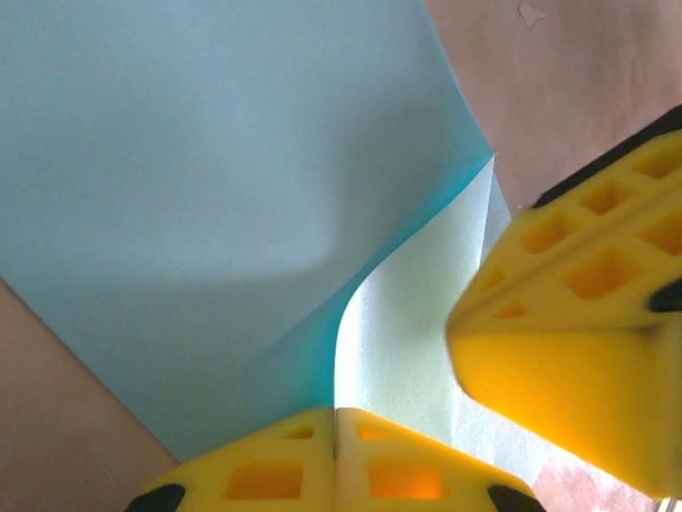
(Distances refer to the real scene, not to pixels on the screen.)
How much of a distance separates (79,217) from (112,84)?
0.065ft

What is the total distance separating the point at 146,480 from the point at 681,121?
116mm

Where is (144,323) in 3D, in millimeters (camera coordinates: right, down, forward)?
(-30, 10, 73)

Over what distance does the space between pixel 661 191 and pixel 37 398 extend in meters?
0.101

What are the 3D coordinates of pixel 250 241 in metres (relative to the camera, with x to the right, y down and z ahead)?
(-0.016, -0.003, 0.084)

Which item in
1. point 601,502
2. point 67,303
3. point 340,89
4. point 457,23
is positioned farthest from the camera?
point 601,502

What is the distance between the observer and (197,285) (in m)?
0.078

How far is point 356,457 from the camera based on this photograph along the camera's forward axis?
0.072 m

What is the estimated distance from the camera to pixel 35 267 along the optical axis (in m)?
0.064

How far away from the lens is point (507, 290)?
0.293ft

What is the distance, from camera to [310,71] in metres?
0.091

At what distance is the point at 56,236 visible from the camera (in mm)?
65

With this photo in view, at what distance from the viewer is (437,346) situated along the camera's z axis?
11.7 centimetres

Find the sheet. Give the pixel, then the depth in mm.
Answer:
(188,140), 77 mm

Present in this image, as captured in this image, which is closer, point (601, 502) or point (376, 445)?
point (376, 445)

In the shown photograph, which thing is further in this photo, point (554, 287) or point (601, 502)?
point (601, 502)

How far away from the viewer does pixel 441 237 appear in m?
0.117

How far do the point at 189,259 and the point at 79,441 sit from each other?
3.0 cm
